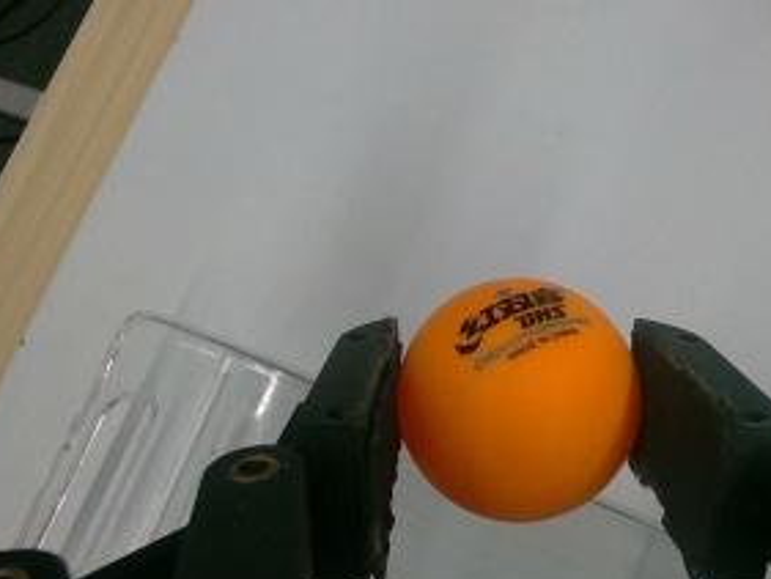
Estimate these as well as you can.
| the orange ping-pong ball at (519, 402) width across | 0.034 meters. |
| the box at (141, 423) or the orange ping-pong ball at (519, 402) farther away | The box. |
